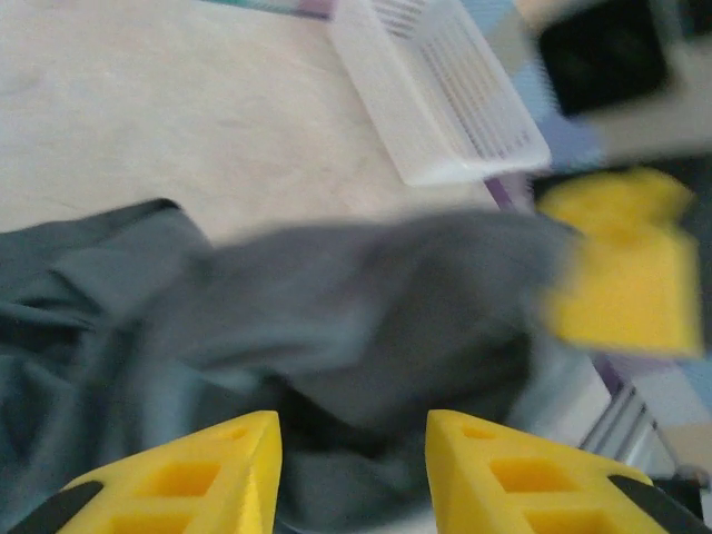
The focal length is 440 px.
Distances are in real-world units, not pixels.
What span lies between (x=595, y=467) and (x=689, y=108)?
0.139 meters

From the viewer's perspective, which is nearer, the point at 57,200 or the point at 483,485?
the point at 483,485

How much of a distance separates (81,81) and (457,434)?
457 mm

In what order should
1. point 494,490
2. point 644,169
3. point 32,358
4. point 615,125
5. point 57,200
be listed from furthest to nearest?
1. point 57,200
2. point 32,358
3. point 615,125
4. point 644,169
5. point 494,490

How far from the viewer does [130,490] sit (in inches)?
2.42

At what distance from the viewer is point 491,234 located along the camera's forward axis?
0.391 feet

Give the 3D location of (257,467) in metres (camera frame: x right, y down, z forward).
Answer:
(-0.016, 0.034, 0.074)

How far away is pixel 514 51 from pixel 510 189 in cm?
22.4

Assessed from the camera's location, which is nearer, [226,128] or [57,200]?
[57,200]

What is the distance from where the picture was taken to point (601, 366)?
72.2 centimetres

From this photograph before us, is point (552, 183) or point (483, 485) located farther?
point (552, 183)

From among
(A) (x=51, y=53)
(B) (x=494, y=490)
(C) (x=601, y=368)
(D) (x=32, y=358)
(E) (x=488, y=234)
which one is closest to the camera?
(B) (x=494, y=490)

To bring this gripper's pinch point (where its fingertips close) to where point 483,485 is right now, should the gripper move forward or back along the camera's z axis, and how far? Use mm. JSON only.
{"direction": "back", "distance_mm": 31}

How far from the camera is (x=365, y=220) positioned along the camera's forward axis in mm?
518

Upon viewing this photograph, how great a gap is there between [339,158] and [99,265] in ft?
1.050

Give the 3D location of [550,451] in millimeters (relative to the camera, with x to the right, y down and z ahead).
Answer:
(33, 30, 71)

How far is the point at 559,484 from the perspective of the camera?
0.067m

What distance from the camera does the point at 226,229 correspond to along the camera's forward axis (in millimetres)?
411

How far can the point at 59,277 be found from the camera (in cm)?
29.7

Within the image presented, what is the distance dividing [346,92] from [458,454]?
0.607m

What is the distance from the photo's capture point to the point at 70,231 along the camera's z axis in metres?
0.325

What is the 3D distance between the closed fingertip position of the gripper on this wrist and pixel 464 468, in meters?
0.031

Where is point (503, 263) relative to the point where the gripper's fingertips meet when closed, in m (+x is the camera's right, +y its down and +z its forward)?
(0.039, -0.037, 0.021)

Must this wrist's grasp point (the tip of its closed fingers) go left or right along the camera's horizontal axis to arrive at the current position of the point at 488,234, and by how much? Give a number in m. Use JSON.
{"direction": "right", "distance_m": 0.037}

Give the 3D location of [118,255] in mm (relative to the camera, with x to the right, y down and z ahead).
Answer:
(-166, -9, 312)

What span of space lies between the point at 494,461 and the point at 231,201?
1.299ft

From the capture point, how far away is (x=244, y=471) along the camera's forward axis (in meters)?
0.066
